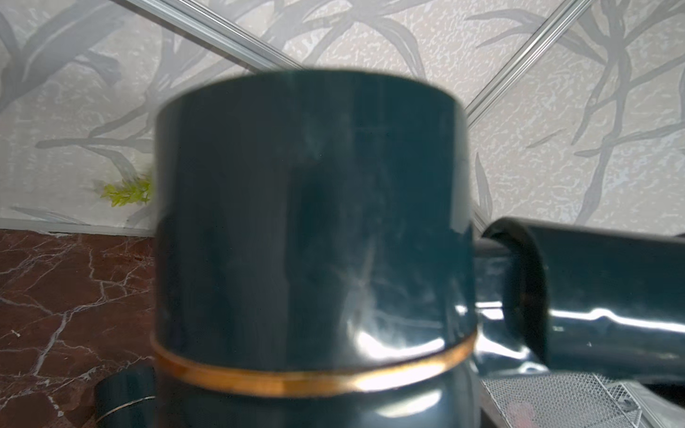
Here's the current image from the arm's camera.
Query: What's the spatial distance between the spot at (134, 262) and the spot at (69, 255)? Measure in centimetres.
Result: It comes to 8.9 centimetres.
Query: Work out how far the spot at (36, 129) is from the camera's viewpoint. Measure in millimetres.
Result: Roughly 410 millimetres.
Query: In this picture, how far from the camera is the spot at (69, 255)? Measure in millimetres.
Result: The camera is 480 millimetres from the spot at (69, 255).
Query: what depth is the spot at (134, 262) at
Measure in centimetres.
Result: 53.9 centimetres, roughly.
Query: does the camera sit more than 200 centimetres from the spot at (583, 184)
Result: No
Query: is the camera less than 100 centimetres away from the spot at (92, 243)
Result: Yes
